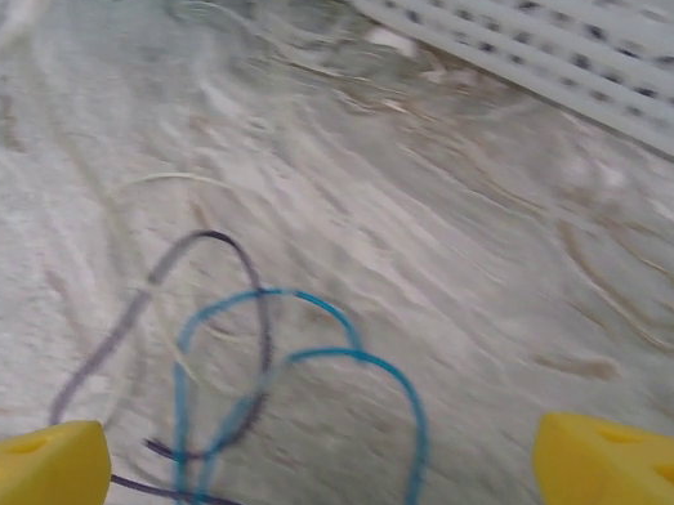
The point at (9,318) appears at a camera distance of 16.9 centimeters.
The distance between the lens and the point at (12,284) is 17.5 centimeters.
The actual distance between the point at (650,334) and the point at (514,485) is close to 6.4 centimeters.
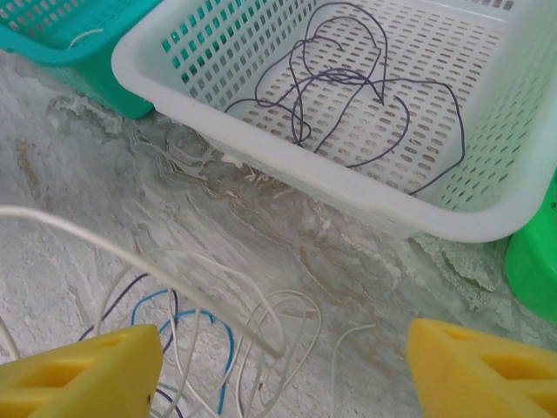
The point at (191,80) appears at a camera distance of 27.3 centimeters.
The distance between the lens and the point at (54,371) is 7.2 centimeters.
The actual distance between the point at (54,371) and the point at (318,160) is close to 13.1 centimeters.
